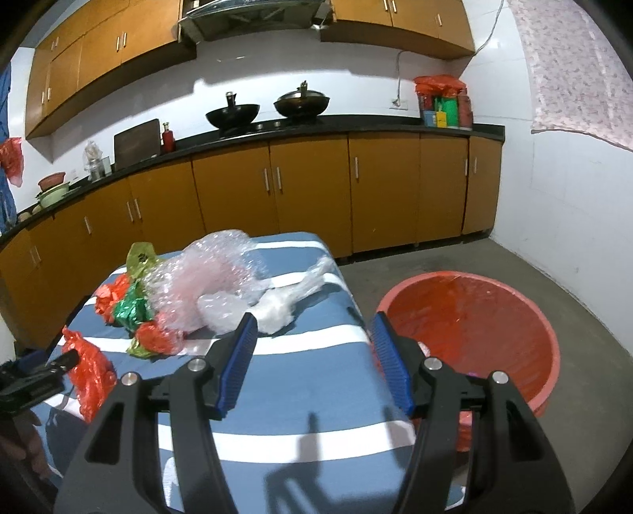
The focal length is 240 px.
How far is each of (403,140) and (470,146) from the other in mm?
494

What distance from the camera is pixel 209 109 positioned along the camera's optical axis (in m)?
1.308

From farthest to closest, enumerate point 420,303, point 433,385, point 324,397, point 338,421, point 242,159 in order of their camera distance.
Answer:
point 242,159 > point 420,303 > point 324,397 > point 338,421 > point 433,385

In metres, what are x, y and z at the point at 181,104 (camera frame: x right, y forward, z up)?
(-0.921, 1.242, 1.056)

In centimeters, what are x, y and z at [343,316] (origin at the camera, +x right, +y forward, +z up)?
(3.6, 30.3, -7.5)

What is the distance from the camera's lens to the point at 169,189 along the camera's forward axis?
1.006m

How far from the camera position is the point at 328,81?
1.360 metres

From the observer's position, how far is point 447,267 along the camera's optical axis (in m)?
1.239

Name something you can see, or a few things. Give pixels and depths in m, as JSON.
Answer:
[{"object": "bubble wrap", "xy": [210, 281], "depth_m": 0.281}, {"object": "red basin", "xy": [475, 316], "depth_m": 0.355}, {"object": "white bag", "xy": [285, 301], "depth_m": 0.292}]

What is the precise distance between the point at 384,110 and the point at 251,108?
995 millimetres

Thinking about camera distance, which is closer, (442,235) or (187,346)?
(187,346)

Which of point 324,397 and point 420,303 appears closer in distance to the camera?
point 324,397

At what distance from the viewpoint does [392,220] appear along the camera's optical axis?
4.254 ft

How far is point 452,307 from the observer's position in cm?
37.3

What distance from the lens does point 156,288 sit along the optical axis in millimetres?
224

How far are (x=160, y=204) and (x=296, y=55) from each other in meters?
1.316

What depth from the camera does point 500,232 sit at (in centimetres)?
139.5

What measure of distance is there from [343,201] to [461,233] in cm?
88.3
